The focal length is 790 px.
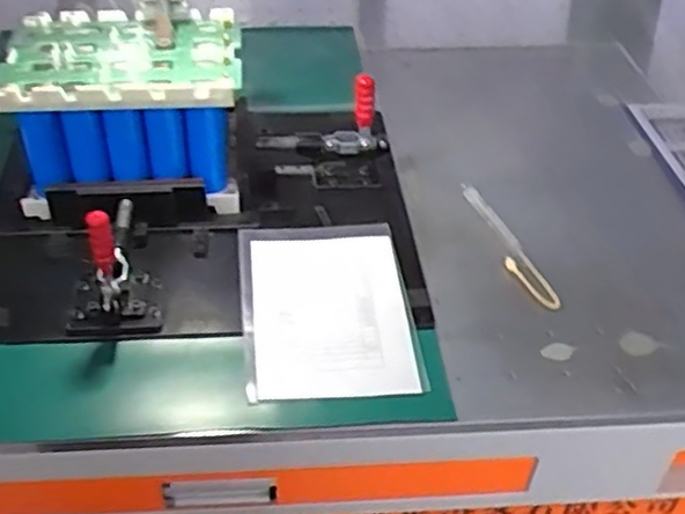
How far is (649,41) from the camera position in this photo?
5.907 ft

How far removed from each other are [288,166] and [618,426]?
456mm

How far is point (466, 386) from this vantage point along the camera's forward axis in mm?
720

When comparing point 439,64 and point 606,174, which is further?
point 439,64

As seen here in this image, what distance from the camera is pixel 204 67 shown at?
810 millimetres

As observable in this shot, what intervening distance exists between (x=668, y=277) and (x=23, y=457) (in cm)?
65.7

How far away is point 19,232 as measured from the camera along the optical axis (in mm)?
831

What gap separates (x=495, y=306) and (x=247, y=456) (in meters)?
0.288

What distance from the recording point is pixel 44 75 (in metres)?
0.783

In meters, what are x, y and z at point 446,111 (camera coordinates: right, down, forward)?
(0.137, -0.193, 1.050)

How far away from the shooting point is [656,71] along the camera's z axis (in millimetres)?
1826

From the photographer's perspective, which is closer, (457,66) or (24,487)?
(24,487)

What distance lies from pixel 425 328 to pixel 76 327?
0.334 metres

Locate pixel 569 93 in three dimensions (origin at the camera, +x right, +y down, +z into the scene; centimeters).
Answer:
(30.8, -22.2, 108.4)

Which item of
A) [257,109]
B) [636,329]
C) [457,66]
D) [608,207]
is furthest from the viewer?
[457,66]

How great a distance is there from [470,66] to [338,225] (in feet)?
1.345

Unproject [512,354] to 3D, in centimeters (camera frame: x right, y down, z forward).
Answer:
(16.0, 9.2, 75.2)

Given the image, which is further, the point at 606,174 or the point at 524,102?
the point at 524,102

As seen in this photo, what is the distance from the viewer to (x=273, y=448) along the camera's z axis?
69.0 centimetres

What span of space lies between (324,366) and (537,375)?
0.647 feet

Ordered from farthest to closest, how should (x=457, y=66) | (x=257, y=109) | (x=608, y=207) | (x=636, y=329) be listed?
1. (x=457, y=66)
2. (x=257, y=109)
3. (x=608, y=207)
4. (x=636, y=329)

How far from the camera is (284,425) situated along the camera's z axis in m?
0.685

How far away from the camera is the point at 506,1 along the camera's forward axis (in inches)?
64.11
